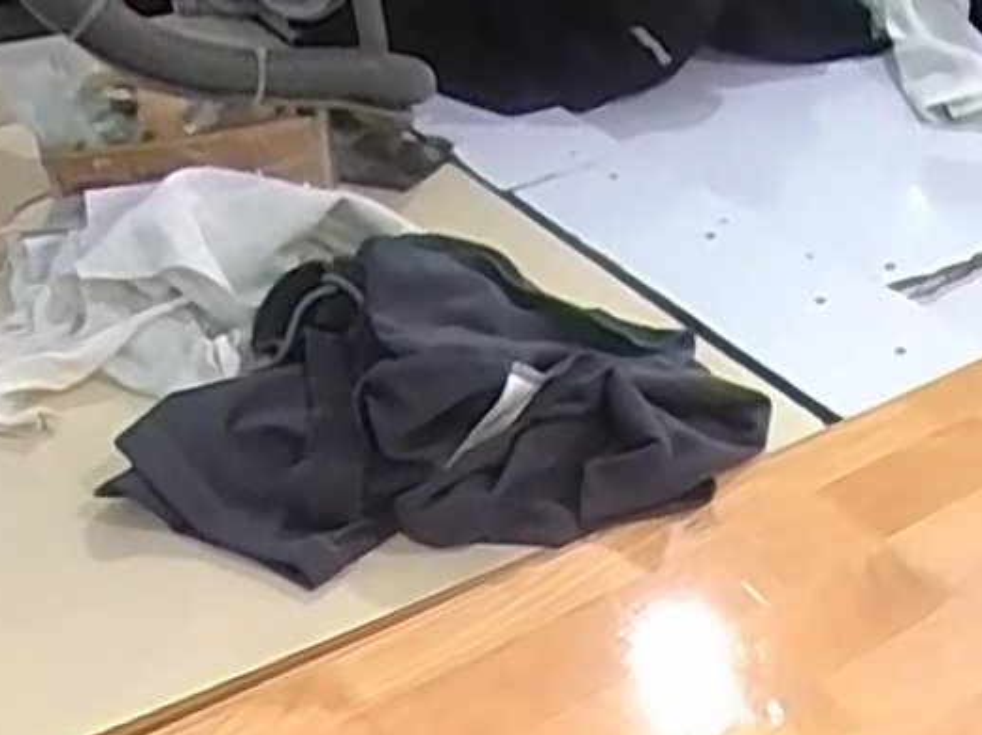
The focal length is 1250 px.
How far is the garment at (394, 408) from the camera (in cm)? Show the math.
Endpoints: (96, 490), (729, 380)
Physical size ≈ 37.8 cm
Size in pixels = √((729 - 96)² + (490 - 380)²) = 642 px
Distance from the camera = focal length × physical size / size in pixels = 1250 × 37.8 / 642 = 73.6 cm
